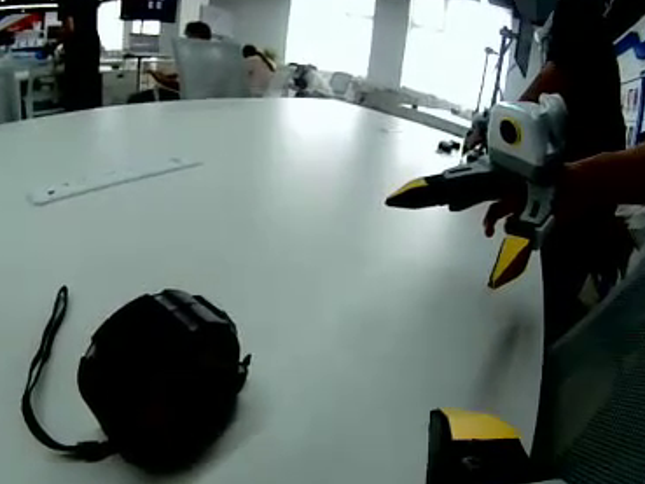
Query: Point [500, 116] is less than 19 centimetres from camera, true? Reply YES or NO.
Result: NO
Query: What's nearer the camera in this picture, the tape measure at [159, 376] or point [242, 4]?
Result: tape measure at [159, 376]
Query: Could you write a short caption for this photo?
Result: A white table in a bright office holds a few items while a person stands beside it with a handheld gripper.
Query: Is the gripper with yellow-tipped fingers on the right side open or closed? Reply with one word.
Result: Open
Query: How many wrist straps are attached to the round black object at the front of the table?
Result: There is one strap attached to it.
